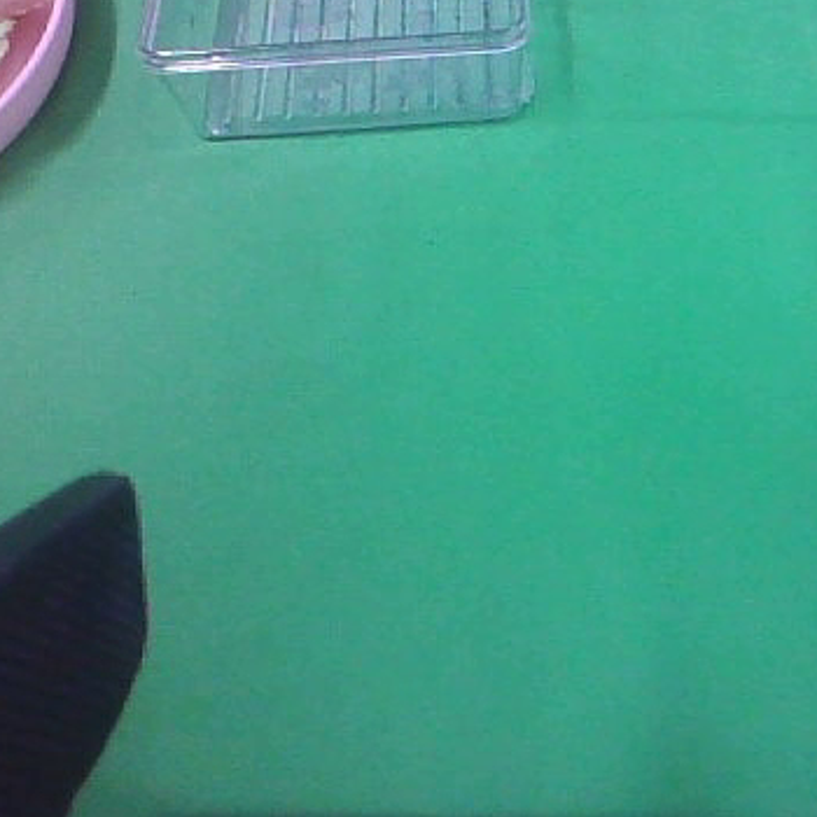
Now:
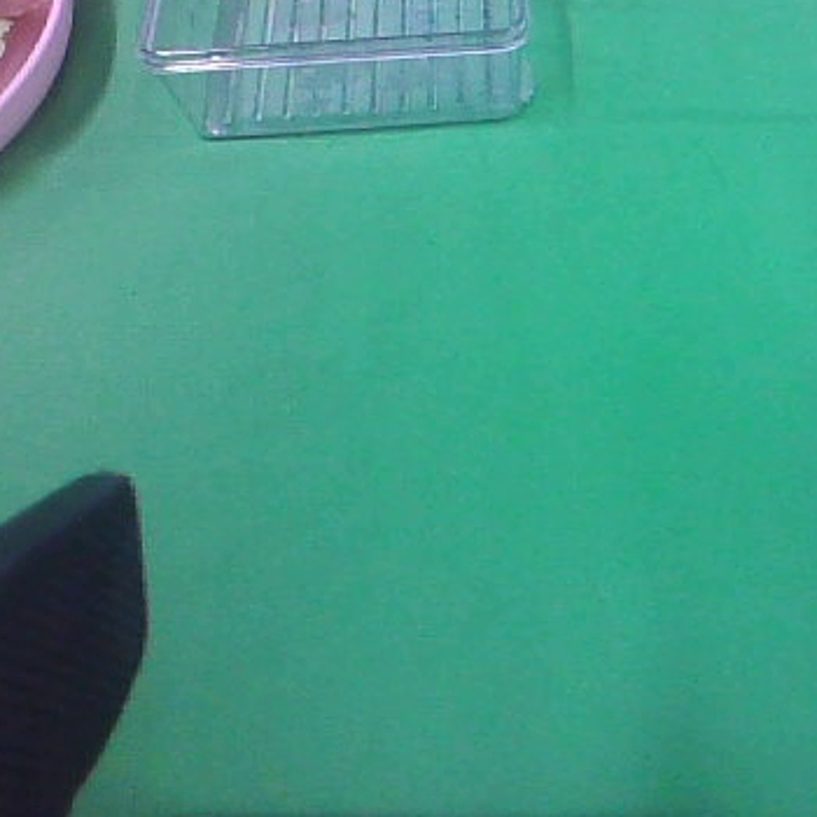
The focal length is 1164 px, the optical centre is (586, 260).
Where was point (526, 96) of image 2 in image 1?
[526, 97]
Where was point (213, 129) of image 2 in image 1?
[214, 129]
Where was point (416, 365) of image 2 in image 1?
[416, 365]
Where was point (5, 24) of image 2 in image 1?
[9, 23]
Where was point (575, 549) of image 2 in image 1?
[574, 550]
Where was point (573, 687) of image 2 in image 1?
[571, 687]
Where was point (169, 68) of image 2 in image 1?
[169, 69]
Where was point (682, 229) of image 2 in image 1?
[682, 230]
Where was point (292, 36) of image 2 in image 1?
[293, 36]
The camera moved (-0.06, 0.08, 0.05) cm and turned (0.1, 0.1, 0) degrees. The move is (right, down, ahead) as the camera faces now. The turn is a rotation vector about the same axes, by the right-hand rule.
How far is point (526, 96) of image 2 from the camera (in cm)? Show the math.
In image 1: (526, 97)
Lens distortion: small
Without the rotation = (526, 97) rotated by (-0.1, -0.1, 0) degrees = (524, 99)
Disparity in y = 99 - 96 = 3 px, too small to triangulate
Estimated depth ≈ 43.4 cm
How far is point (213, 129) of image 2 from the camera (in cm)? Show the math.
In image 1: (214, 129)
Lens distortion: small
Without the rotation = (214, 129) rotated by (-0.1, -0.1, 0) degrees = (212, 131)
Disparity in y = 131 - 129 = 2 px, too small to triangulate
Estimated depth ≈ 42.8 cm
